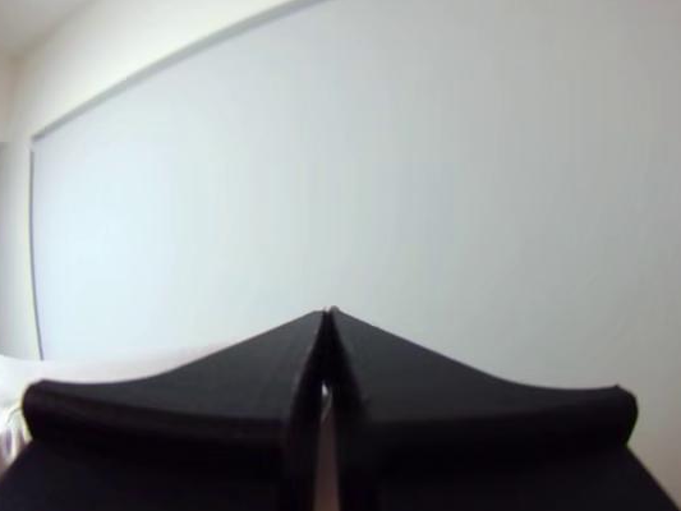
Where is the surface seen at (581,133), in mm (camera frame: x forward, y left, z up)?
(588, -376, 179)

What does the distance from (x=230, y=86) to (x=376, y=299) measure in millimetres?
517

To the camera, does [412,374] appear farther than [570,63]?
No

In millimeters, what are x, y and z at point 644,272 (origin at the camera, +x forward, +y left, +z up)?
(558, -467, -39)

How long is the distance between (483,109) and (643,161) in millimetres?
277

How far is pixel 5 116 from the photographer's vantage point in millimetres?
1286

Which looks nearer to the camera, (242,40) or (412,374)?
(412,374)

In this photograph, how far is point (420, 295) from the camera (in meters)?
0.689

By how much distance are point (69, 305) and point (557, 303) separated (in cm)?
114.5

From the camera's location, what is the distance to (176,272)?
872 mm

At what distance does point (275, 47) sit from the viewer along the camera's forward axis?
2.602 feet

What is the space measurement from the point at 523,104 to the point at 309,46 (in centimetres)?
40.9

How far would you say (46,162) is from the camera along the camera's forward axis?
3.624 feet

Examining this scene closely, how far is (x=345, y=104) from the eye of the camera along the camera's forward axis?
73.4 cm

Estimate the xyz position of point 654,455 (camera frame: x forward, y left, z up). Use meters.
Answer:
(0.557, -0.540, -0.364)

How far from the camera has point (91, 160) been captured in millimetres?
1003

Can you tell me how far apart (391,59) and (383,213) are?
271mm

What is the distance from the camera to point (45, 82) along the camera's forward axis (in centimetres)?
117.4

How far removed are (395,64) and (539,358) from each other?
0.542 meters

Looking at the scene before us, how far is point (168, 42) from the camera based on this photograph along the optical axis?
931 mm

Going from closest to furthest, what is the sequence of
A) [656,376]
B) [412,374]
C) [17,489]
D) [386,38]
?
[17,489] < [412,374] < [656,376] < [386,38]

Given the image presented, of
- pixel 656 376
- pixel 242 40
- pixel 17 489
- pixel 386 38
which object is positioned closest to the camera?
pixel 17 489

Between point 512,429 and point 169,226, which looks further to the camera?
point 169,226
